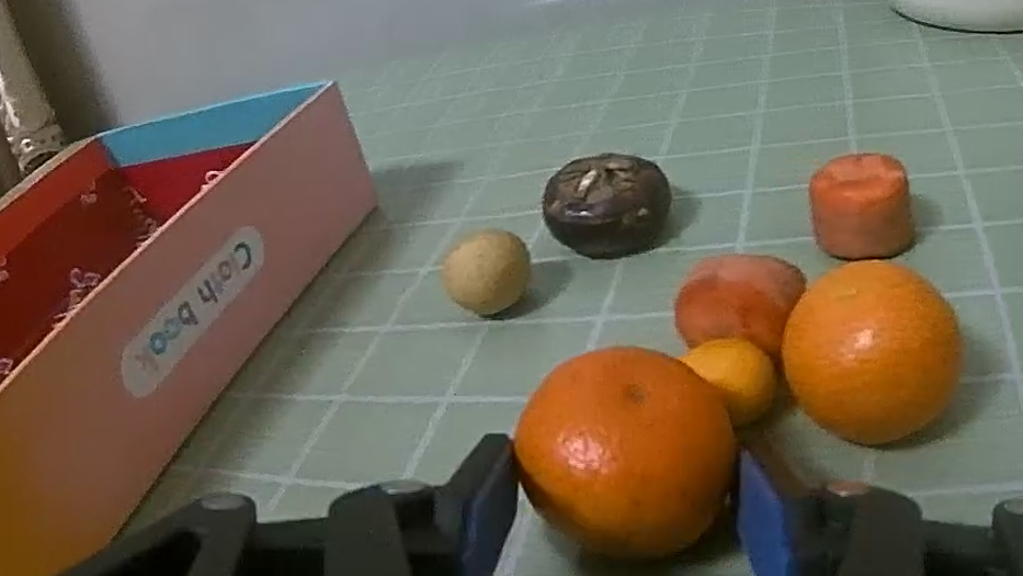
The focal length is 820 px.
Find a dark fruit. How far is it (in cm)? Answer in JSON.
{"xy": [604, 204], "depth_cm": 25.4}
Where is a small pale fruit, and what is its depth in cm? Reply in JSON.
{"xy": [482, 273], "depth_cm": 23.7}
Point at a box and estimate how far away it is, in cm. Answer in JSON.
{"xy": [75, 334], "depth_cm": 18.6}
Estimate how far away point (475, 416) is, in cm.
21.1
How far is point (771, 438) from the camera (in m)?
0.180
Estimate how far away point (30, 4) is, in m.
0.636
